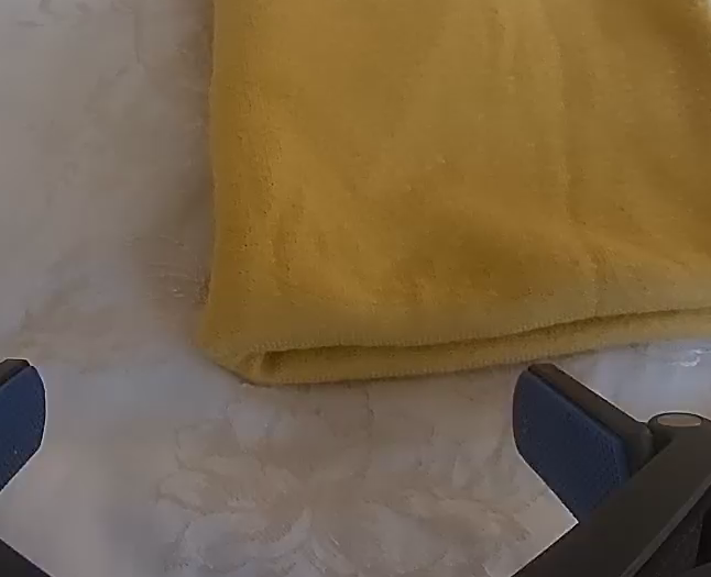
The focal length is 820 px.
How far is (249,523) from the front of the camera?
7.70 inches

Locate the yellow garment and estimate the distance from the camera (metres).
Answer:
(483, 134), 0.245 metres

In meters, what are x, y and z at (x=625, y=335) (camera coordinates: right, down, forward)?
(0.079, 0.015, 0.228)

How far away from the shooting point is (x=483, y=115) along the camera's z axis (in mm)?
249

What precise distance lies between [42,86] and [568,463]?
0.229 metres

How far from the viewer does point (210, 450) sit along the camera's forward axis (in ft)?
0.676

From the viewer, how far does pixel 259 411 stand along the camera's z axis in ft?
0.702

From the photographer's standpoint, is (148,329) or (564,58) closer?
(148,329)

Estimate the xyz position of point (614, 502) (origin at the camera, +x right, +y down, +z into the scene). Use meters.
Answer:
(0.028, 0.023, 0.082)

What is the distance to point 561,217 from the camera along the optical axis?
0.230 m

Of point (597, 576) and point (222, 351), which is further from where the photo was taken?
point (222, 351)

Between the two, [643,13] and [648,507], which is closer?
[648,507]

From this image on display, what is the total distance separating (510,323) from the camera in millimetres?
219

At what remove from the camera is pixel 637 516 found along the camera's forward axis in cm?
7.9

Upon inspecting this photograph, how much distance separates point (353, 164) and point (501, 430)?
8.6cm

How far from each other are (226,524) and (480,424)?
0.072 m

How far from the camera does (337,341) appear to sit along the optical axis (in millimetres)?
211

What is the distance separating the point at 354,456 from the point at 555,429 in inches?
3.63
